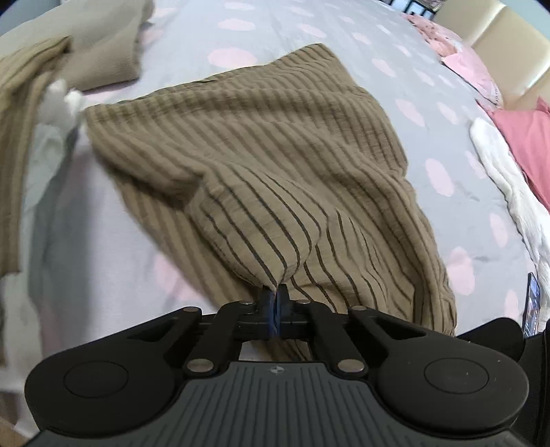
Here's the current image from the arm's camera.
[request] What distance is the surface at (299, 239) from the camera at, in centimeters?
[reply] 15.8 centimeters
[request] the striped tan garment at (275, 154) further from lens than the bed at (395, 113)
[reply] no
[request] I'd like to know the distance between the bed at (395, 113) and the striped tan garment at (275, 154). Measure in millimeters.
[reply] 293 millimeters
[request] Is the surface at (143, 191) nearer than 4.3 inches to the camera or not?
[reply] no
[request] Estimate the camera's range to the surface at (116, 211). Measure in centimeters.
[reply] 19.1 centimeters
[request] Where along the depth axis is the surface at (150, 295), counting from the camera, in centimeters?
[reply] 17.6 centimeters
